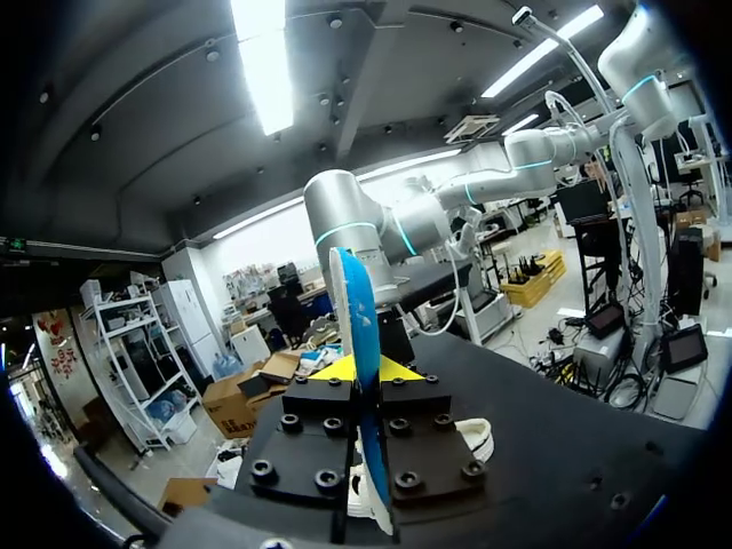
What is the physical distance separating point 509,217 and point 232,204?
20.984 feet

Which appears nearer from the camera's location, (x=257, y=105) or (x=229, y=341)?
(x=257, y=105)

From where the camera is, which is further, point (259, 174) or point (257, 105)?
point (259, 174)

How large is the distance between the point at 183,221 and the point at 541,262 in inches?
238.07

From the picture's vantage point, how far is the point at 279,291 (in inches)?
136.23

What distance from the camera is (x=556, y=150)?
1.524 feet

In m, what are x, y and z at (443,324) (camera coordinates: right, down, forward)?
(0.704, 0.526, 2.158)

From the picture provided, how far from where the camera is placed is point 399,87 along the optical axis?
3164 mm

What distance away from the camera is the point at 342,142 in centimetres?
387.7

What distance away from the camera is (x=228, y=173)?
11.980 ft

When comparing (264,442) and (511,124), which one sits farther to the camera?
(511,124)

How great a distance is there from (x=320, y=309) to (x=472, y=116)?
4.877m

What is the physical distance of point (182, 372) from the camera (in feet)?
7.907

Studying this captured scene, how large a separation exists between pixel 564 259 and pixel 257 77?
12.714ft

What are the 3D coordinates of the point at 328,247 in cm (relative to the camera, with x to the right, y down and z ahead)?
(-5.4, -2.9, 33.0)

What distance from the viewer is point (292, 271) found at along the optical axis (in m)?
4.476

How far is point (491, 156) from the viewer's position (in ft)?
18.252
